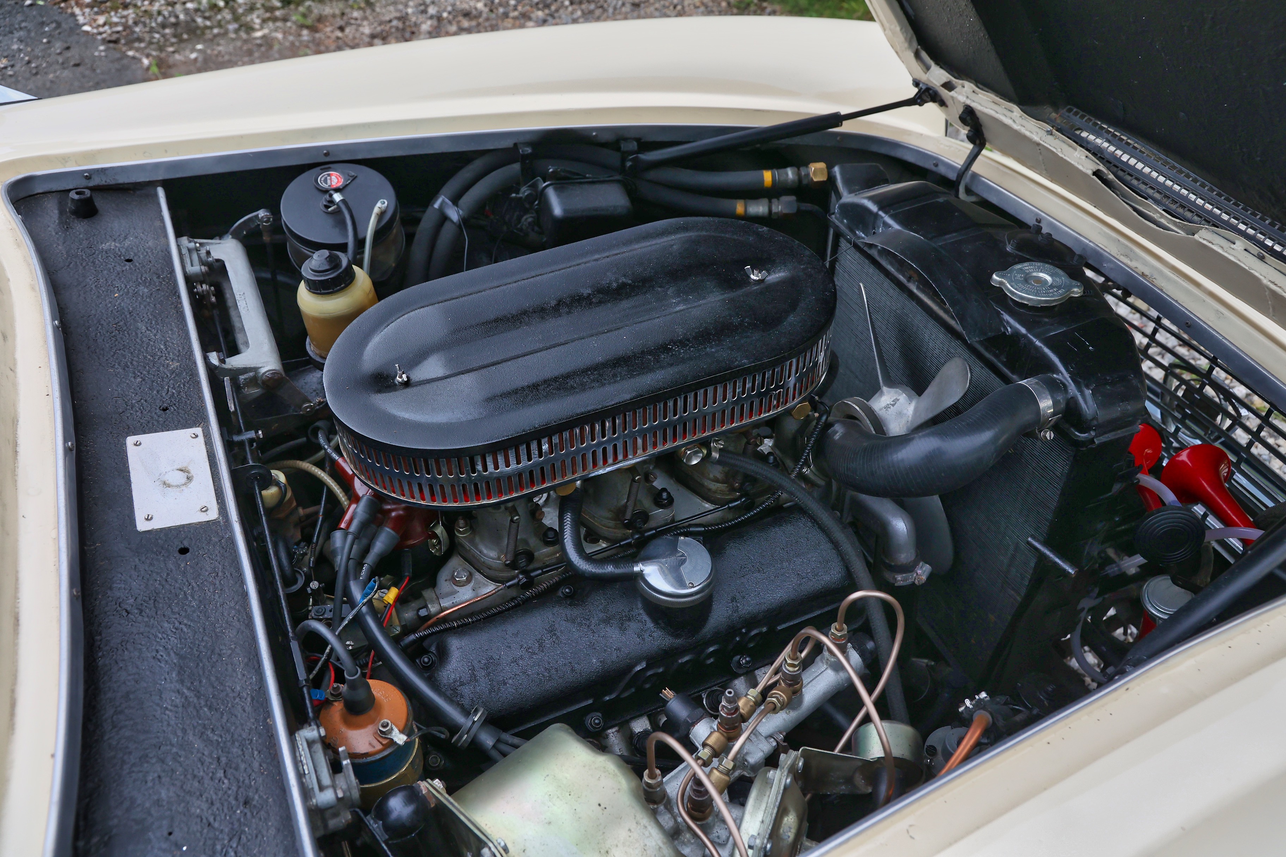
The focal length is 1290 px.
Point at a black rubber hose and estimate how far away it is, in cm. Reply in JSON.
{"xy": [849, 560], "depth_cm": 123.6}
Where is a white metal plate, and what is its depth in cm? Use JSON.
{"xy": [170, 479], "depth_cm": 108.2}
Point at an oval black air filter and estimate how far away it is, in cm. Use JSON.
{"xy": [576, 360], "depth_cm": 115.7}
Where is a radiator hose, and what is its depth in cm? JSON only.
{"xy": [940, 442], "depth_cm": 111.8}
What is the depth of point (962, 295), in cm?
120.3
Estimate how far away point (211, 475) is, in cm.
109.1
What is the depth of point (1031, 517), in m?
1.195
